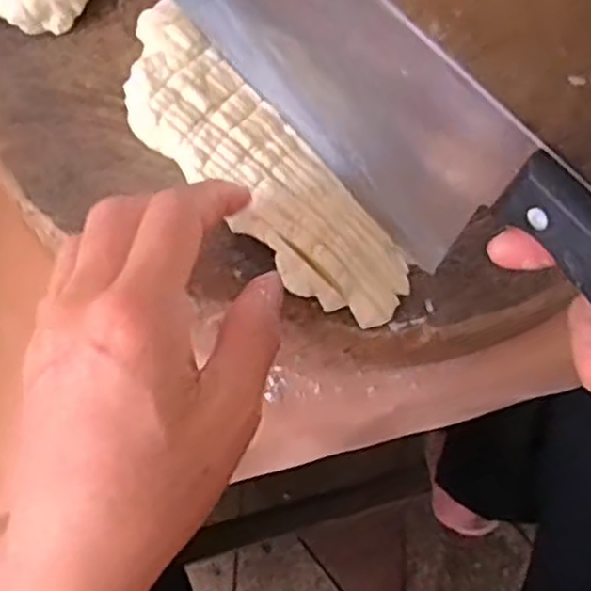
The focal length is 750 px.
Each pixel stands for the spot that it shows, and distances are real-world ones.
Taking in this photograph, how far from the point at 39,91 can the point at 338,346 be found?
7.02 inches

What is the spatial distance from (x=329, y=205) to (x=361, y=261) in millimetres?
26

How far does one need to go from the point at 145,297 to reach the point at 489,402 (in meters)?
0.22

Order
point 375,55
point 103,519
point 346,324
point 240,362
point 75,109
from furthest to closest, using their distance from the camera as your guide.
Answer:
point 75,109
point 346,324
point 375,55
point 240,362
point 103,519

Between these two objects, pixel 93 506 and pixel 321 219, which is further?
pixel 321 219

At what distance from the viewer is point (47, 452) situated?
8.41 inches

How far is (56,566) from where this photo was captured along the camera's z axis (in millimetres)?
198

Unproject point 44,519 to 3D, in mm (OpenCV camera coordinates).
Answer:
(-71, 64, 205)

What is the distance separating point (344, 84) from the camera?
0.28 m

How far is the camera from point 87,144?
0.33m

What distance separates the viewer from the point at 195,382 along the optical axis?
0.22 meters

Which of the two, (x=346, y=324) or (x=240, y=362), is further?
(x=346, y=324)

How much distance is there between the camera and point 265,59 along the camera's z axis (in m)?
0.31

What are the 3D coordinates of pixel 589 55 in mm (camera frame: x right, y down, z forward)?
(136, -111, 363)

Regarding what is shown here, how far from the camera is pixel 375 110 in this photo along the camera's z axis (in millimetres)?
281

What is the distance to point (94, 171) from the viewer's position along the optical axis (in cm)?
32.5

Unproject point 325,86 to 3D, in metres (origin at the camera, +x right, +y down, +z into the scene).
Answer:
(0.011, -0.079, 0.293)

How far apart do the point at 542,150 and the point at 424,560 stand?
0.84 meters

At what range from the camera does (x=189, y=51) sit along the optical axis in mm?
329

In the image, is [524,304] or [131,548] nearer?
[131,548]

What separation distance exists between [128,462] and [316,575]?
2.702 ft

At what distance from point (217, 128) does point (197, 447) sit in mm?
153

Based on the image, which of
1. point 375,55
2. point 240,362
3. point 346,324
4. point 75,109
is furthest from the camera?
point 75,109
